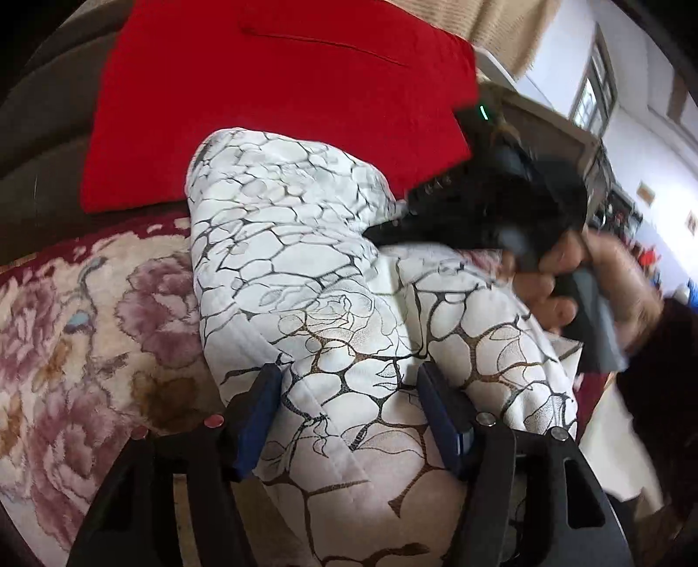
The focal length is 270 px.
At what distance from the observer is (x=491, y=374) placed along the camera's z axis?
9.7 centimetres

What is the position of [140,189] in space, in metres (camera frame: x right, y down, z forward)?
(-0.270, -0.143, 0.246)

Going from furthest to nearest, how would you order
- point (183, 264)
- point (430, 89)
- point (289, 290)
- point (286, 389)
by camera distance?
point (430, 89), point (183, 264), point (289, 290), point (286, 389)

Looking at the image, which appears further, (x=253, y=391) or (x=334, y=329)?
(x=334, y=329)

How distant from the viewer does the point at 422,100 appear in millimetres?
477

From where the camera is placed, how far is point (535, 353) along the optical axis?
9.5cm

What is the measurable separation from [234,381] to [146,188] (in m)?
0.305

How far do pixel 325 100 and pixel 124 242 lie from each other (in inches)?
14.36

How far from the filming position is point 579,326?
11.0 cm

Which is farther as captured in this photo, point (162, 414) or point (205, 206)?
point (205, 206)

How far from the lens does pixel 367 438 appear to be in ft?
0.324

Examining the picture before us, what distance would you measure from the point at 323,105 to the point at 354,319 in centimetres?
40.0

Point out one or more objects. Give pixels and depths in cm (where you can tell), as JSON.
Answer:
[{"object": "floral blanket", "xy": [78, 331]}, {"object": "white padded garment", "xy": [305, 279], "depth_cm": 15.0}, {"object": "big red cushion", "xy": [279, 96], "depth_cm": 30.5}]

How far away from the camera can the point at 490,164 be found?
10.6cm

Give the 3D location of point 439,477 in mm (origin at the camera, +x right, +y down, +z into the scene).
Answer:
(32, 65, 79)

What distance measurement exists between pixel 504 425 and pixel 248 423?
3.37 inches

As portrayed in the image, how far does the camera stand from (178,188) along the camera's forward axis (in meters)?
0.282

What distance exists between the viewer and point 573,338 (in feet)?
0.365
